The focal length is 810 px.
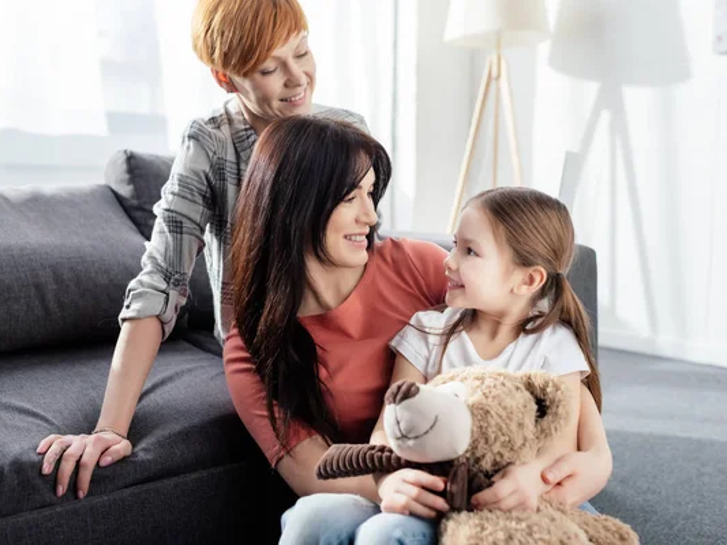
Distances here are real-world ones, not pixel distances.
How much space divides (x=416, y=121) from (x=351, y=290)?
228cm

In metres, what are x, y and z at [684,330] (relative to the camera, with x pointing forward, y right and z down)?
(3.04, 1.19, 0.22)

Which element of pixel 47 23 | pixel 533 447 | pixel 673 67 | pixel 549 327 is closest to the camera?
pixel 533 447

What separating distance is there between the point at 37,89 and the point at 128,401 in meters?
1.48

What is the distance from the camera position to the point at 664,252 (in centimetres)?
305

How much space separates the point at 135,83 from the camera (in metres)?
2.70

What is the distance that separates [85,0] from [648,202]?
2.10 m

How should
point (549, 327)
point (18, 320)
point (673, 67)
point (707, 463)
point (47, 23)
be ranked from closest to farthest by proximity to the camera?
point (549, 327) < point (18, 320) < point (707, 463) < point (47, 23) < point (673, 67)

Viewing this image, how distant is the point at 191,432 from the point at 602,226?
91.8 inches

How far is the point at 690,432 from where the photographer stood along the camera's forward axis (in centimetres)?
226

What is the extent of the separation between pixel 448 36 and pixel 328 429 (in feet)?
7.62

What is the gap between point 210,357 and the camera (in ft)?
5.58

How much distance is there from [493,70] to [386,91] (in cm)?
45

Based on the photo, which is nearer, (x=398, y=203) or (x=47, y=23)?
(x=47, y=23)

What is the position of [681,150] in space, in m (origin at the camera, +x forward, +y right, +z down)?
(2.95, 1.15, -0.44)

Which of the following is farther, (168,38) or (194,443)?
(168,38)

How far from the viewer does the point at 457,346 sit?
1191 millimetres

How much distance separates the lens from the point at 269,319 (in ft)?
4.08

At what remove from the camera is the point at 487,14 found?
3.01 metres

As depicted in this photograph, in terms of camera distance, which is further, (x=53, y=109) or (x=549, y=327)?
(x=53, y=109)

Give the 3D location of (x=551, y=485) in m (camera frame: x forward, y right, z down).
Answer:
(1.04, 0.24, 0.27)

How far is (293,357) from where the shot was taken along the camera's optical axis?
1.22m

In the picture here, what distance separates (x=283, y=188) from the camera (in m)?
1.22
